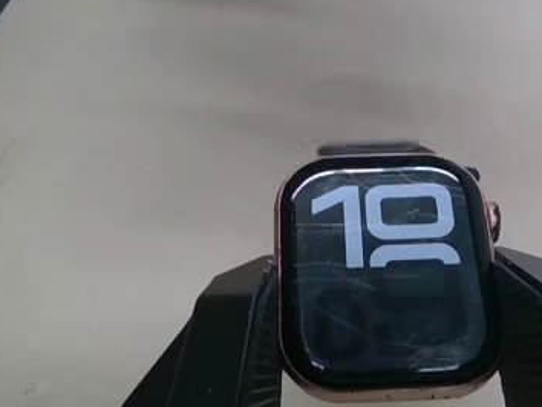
Does the spot at (357, 259) fall at a range of less than 20 centimeters from the camera?
[A] No [B] Yes
Answer:
[B]
What is the distance between the camera and the spot at (34, 381)?
[A] 6.7 centimeters [B] 13.9 centimeters [C] 3.3 centimeters [D] 1.6 centimeters
Answer:
[B]
Order the spot at (221, 303) and the spot at (267, 3) by distance to the camera: which is closest?
[A] the spot at (267, 3) [B] the spot at (221, 303)
Answer:
[B]
So how far away from us is the spot at (328, 335) in this picture?
[A] 19.4 centimeters [B] 13.1 centimeters [C] 8.9 centimeters
Answer:
[C]
does the camera sit more than 7.3 centimeters from the spot at (388, 231)
[A] Yes [B] No
Answer:
[A]
Compute the depth of the spot at (46, 381) in camera coordinates.
[A] 8.0 centimeters [B] 13.9 centimeters
Answer:
[B]
Measure the straight-line distance from the spot at (46, 381) to the spot at (34, 381). In cm, please.
Answer:
0.3 centimeters.
